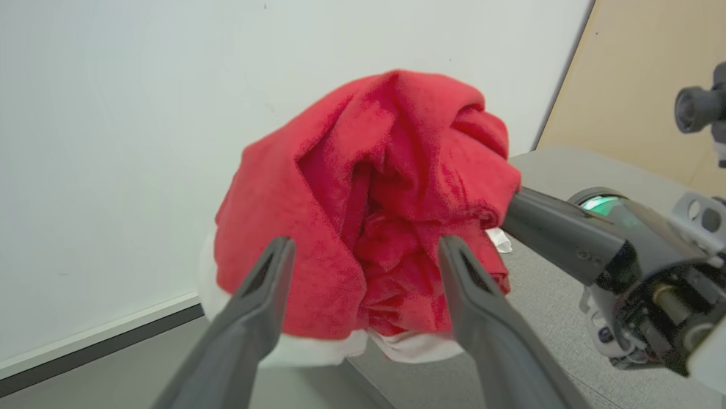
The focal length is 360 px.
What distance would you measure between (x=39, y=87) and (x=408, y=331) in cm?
52.5

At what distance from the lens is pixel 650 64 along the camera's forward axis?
1166 millimetres

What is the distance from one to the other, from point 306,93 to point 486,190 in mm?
621

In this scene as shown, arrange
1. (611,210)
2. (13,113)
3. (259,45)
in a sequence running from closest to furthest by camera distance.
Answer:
1. (611,210)
2. (13,113)
3. (259,45)

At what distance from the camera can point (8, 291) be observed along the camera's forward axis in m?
0.472

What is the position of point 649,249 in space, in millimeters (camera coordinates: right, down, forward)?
(111, 17, 136)

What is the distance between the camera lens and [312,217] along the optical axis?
114mm

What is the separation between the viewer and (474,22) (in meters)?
0.964

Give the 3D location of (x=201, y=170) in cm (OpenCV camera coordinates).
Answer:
(-27.6, -5.8, 60.9)

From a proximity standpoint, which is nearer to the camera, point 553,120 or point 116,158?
point 116,158

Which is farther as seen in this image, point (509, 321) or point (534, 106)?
point (534, 106)

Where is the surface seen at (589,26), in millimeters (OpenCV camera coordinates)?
(792, -622, 1249)

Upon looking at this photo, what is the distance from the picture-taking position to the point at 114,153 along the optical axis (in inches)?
19.89

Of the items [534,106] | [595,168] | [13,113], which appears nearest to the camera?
[13,113]

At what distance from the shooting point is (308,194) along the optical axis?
0.113 m

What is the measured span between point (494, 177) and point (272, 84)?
578mm

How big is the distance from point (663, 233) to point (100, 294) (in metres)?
0.713

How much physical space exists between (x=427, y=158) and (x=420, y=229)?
0.027 meters

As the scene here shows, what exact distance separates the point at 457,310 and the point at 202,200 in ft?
2.067

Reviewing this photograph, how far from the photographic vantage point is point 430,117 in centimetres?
12.2

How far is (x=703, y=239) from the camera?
5.70 inches

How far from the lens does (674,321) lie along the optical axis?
0.119 meters

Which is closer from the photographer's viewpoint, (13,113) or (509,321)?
(509,321)
